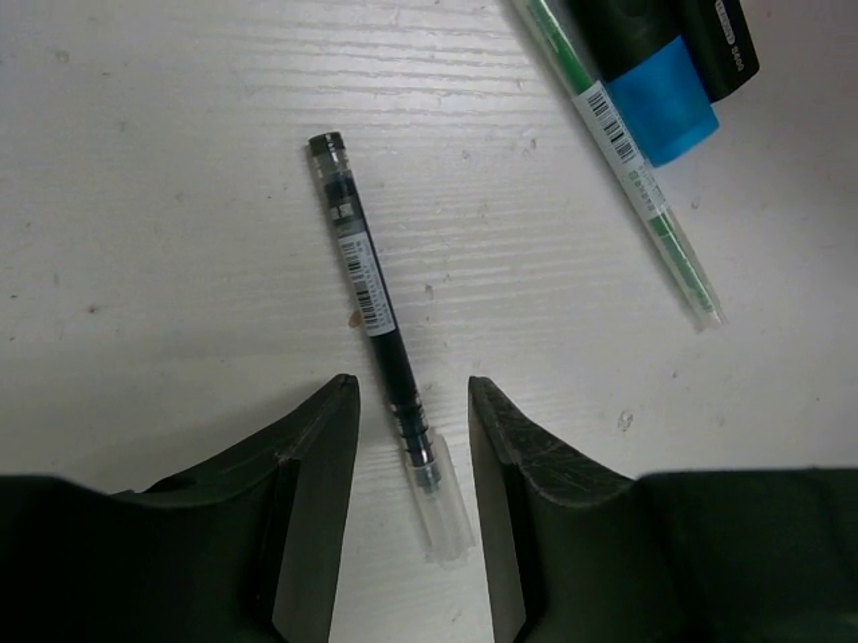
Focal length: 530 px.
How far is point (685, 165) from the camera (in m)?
0.186
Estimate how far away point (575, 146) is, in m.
0.172
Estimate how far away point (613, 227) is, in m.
0.181
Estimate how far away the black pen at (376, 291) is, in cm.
17.4
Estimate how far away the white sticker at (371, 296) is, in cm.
15.1
